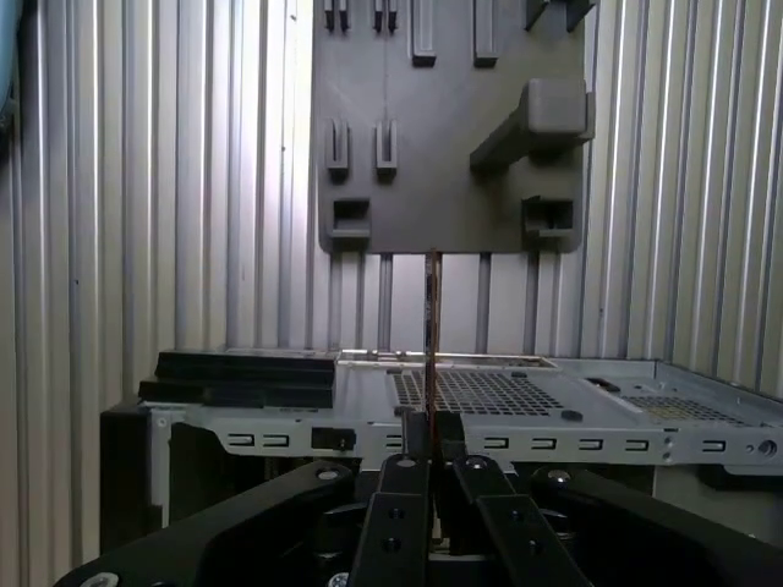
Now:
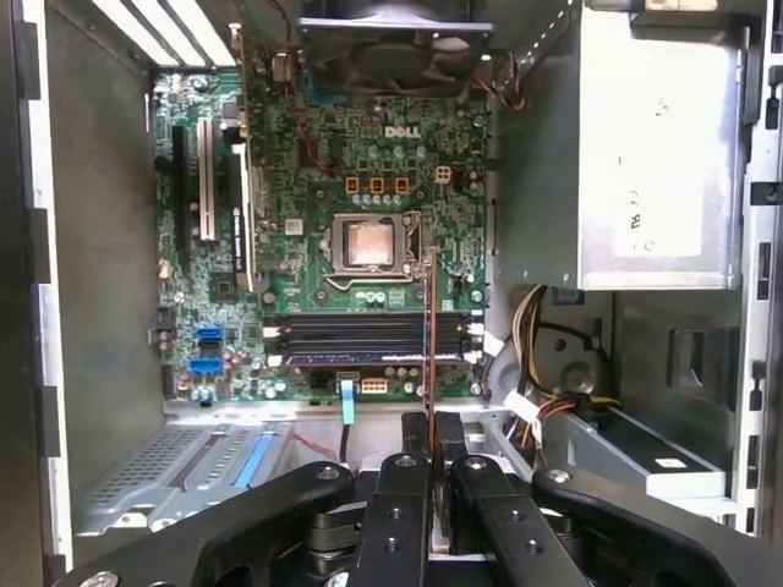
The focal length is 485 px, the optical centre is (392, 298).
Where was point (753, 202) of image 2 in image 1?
out of view
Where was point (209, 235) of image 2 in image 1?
hidden
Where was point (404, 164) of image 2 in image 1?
hidden
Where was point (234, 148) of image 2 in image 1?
hidden
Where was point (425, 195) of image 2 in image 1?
hidden
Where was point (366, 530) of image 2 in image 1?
on the gripper
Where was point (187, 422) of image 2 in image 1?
out of view
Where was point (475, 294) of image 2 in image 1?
hidden
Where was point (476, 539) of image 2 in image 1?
on the gripper
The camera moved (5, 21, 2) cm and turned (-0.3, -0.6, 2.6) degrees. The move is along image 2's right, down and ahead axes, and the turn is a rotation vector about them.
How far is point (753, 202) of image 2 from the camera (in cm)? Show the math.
Match in image 1: out of view, so can't triangulate
Estimated depth ≈ 22.3 cm
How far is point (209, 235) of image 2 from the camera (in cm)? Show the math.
Match in image 1: hidden, so can't triangulate
Estimated depth ≈ 34.4 cm
